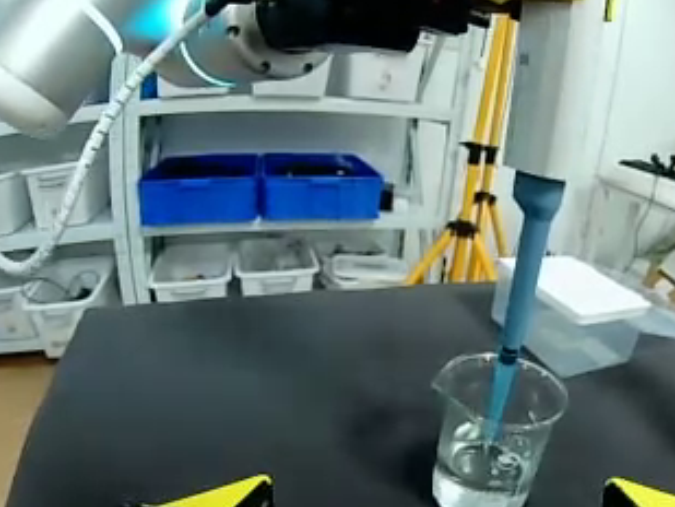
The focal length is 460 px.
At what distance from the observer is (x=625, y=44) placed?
2192 millimetres

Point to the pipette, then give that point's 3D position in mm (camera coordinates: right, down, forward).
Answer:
(562,31), at (74, -83, 138)

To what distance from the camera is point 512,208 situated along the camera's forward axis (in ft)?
7.83

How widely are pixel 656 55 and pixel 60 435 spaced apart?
326.6 centimetres

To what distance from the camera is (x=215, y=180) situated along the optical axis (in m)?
1.49

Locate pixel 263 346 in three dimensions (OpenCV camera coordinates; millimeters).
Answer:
(-67, 79, 397)

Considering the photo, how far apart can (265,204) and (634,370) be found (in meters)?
1.35

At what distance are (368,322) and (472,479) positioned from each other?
245mm

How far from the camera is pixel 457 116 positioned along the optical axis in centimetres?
160.1

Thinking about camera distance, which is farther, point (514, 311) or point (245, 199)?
point (245, 199)

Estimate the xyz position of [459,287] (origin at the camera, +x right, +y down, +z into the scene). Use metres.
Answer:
(0.144, 0.039, 0.529)

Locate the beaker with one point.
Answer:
(496, 440)

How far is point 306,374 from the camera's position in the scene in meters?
0.36

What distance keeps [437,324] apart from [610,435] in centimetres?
20.3

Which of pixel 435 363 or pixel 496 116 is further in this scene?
pixel 496 116

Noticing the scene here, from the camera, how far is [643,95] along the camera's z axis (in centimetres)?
233.3

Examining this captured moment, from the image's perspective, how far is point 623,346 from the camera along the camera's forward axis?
14.33 inches

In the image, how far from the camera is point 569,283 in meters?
0.40

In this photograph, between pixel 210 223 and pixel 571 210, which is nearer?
pixel 210 223
